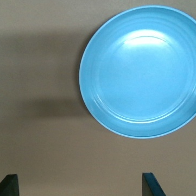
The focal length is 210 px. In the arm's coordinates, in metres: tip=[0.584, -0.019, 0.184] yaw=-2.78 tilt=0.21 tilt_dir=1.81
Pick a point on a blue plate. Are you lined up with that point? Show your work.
Blue plate: pixel (147, 71)
Where the gripper would land: (88, 104)
Offset right in the image: about 0.090 m
Offset up in the image: about 0.045 m
Image right, in the arm's axes = (cos(yaw), sin(yaw)) = (cos(-2.78), sin(-2.78)) = (-0.935, -0.354)
Image up, in the arm's axes = (-sin(yaw), cos(yaw)) = (0.354, -0.935)
Move = offset right * image right + offset up * image up = 0.090 * (-0.935, -0.354) + 0.045 * (0.354, -0.935) = (-0.068, -0.074) m
Target = tip + move = (0.584, -0.019) + (-0.068, -0.074) = (0.516, -0.093) m
Distance to move = sqrt((-0.068)^2 + (-0.074)^2) = 0.100 m
Lined up (within 0.02 m)? 0.100 >= 0.02, so no
